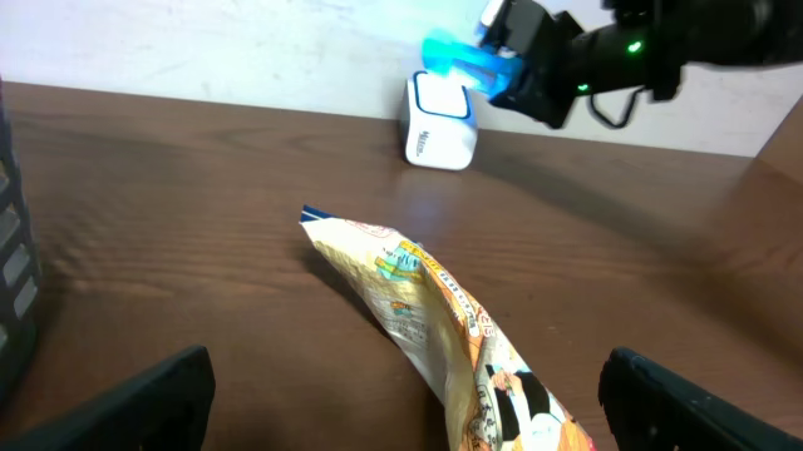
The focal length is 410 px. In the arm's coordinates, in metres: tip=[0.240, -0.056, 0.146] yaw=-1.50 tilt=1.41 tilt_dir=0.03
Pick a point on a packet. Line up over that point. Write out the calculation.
Packet: pixel (422, 298)
Going straight down, the gripper lands: below the image
Error right in the image: about 0.031 m
Error up in the image: about 0.115 m
Image right, in the arm's axes = (cos(yaw), sin(yaw)) = (cos(-1.50), sin(-1.50)) = (0.071, -0.997)
Image up, in the arm's axes = (-sin(yaw), cos(yaw)) = (0.997, 0.071)
Move = error right * image right + error up * image up = 0.031 * (0.071, -0.997) + 0.115 * (0.997, 0.071) = (0.117, -0.023) m
New position = tip + move = (0.240, -0.056) + (0.117, -0.023) = (0.357, -0.079) m
Distance to move = sqrt(0.117^2 + (-0.023)^2) = 0.119 m
Lined up before moving (within 0.02 m)? 0.119 >= 0.02, so no
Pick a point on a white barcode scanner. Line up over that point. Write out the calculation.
White barcode scanner: pixel (436, 117)
Going straight down, the gripper lands: below the image
Error right in the image: about 0.058 m
Error up in the image: about 0.421 m
Image right, in the arm's axes = (cos(yaw), sin(yaw)) = (cos(-1.50), sin(-1.50)) = (0.071, -0.997)
Image up, in the arm's axes = (-sin(yaw), cos(yaw)) = (0.997, 0.071)
Move = error right * image right + error up * image up = 0.058 * (0.071, -0.997) + 0.421 * (0.997, 0.071) = (0.424, -0.028) m
New position = tip + move = (0.240, -0.056) + (0.424, -0.028) = (0.664, -0.084) m
Distance to move = sqrt(0.424^2 + (-0.028)^2) = 0.425 m
Lined up before moving (within 0.02 m)? 0.425 >= 0.02, so no
